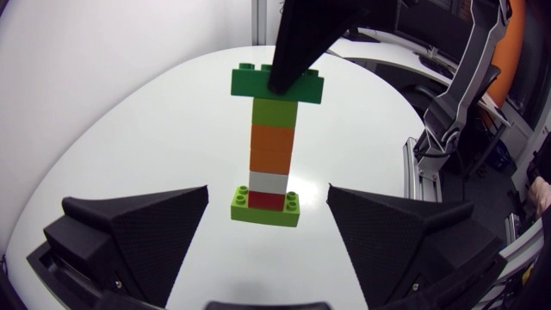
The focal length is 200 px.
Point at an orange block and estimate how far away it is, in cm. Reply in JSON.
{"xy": [270, 162], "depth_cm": 14.5}
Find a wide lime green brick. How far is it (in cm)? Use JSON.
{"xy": [245, 214], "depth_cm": 16.5}
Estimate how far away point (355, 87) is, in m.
0.598
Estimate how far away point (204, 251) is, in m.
0.247
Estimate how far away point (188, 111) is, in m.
0.491
